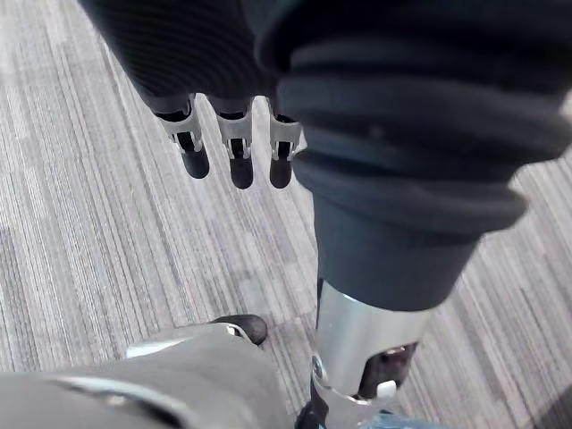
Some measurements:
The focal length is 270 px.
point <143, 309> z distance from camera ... 19.3 in
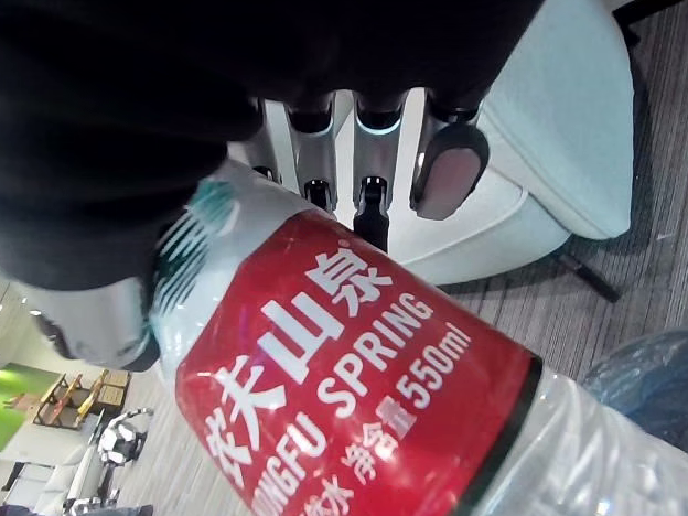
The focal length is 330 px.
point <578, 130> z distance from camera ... 16.5 in
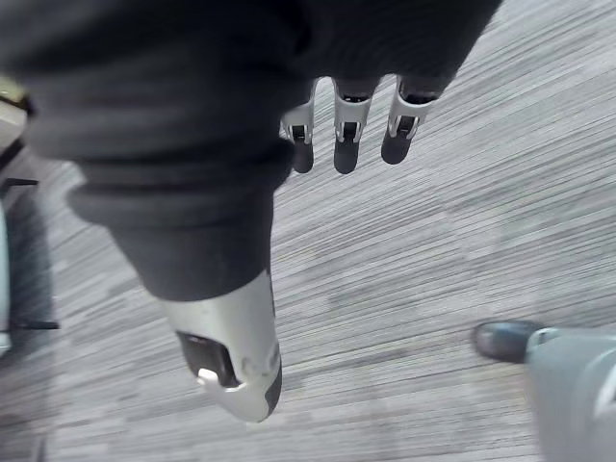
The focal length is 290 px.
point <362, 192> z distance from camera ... 25.0 in
